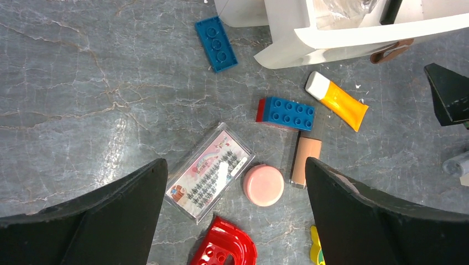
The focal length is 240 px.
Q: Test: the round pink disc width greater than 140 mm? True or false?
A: false
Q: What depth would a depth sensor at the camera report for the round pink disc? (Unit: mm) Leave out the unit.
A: 315
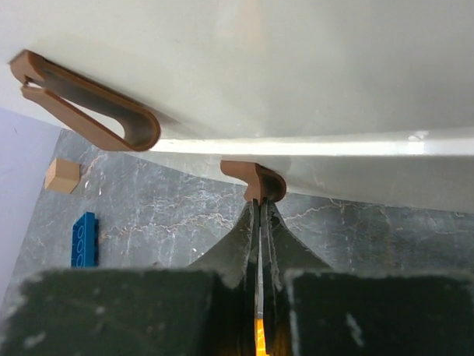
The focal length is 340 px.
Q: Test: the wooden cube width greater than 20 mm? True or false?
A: true
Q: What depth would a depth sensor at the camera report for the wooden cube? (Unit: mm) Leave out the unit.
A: 412
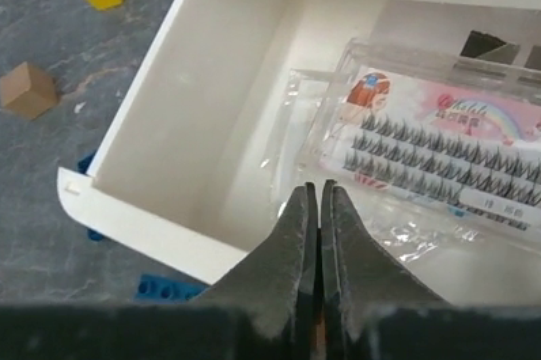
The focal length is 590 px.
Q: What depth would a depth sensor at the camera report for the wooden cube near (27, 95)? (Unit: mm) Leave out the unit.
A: 460
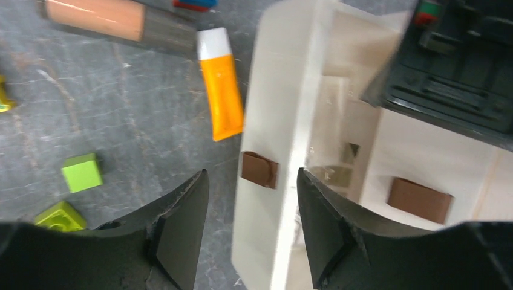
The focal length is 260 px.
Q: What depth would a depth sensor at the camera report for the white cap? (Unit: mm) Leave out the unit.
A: 263
